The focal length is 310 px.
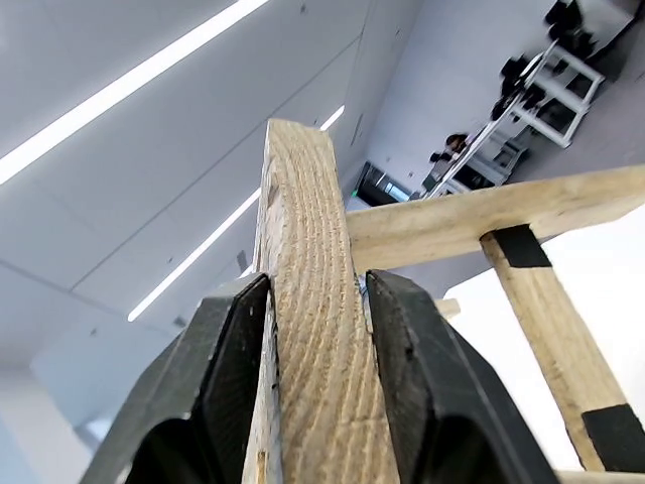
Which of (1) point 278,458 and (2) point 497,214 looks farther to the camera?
(2) point 497,214

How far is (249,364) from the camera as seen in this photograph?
7.6 centimetres

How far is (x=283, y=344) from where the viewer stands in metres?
0.084

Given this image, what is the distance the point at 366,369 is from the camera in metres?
0.081

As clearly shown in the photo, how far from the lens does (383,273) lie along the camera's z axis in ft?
0.287

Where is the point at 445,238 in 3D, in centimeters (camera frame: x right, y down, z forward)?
(6.9, -1.3, 16.5)

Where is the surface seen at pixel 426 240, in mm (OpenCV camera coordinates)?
(57, -11, 161)

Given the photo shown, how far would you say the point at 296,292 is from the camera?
93 millimetres

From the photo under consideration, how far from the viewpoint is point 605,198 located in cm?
17.7

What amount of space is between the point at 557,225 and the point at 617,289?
0.262 meters

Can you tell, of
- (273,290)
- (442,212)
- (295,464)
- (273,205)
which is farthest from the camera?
(442,212)

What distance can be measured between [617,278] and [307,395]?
0.452 metres

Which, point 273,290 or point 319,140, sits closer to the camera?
point 273,290

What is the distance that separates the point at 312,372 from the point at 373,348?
18 mm

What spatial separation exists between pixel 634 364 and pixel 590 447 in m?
0.221

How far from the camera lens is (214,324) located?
65mm

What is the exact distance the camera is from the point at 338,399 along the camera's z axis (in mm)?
77

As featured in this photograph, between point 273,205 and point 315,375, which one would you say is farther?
point 273,205

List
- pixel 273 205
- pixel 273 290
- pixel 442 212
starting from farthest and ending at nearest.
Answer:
pixel 442 212 > pixel 273 205 > pixel 273 290

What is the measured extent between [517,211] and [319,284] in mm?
136

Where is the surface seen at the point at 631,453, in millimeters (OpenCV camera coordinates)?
(130, 79, 123)

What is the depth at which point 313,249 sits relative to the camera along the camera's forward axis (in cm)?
10.5

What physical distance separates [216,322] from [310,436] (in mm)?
36
